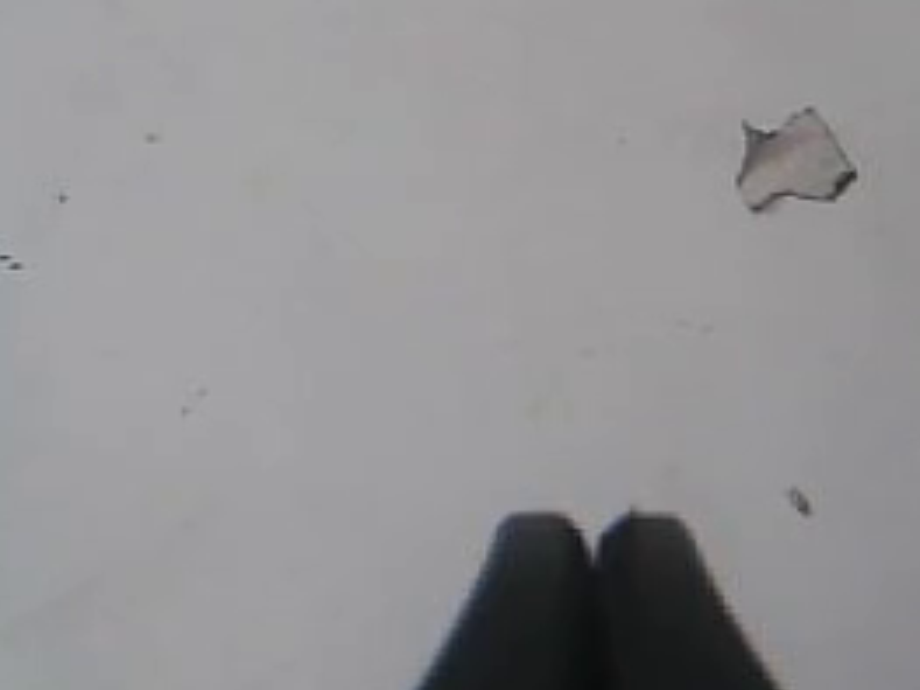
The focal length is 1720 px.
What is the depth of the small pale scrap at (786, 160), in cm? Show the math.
True span ≈ 1.8 cm
Opposite edges: (743, 166), (844, 152)
Span in the image = sqrt((844 - 743)^2 + (166 - 152)^2) = 102 px
Distance = focal length * true span / span in the image = 1720 * 1.8 / 102 = 30.4 cm
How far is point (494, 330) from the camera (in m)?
0.29
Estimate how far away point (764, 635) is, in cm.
24.5
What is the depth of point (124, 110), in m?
0.33
